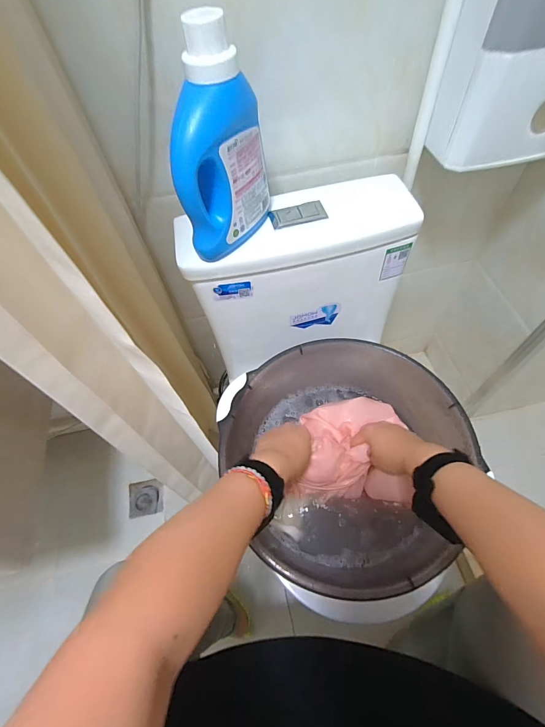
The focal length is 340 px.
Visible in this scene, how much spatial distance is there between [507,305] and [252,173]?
2.307 feet

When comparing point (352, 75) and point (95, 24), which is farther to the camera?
point (352, 75)

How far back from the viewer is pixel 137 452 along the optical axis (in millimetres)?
592

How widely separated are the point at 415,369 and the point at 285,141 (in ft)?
1.373

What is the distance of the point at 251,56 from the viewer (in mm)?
462

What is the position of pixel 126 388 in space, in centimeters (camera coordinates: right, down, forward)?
(-18.1, 3.2, 42.8)

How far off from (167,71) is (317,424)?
0.544m

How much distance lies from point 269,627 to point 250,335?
70.5 cm

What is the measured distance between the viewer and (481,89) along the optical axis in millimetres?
440

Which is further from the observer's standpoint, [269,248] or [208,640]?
[208,640]

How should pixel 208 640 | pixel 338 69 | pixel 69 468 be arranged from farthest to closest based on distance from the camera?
pixel 69 468 > pixel 208 640 > pixel 338 69

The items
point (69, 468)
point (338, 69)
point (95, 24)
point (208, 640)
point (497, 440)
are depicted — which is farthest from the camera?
point (497, 440)

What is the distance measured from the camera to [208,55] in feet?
1.137

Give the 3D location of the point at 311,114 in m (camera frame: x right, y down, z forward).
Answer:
(0.059, -0.377, 0.528)

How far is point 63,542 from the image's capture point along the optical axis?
101.1 cm

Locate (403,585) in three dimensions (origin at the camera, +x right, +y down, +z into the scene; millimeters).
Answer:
(157, 267, 404)

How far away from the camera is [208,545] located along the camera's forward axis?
26.6 centimetres

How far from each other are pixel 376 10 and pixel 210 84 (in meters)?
0.270

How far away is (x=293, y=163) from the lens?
57.7 centimetres

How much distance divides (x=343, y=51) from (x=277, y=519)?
0.679 m

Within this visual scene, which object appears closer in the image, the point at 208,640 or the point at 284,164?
the point at 284,164

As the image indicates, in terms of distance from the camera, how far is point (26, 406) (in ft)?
2.399

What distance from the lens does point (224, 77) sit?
365mm
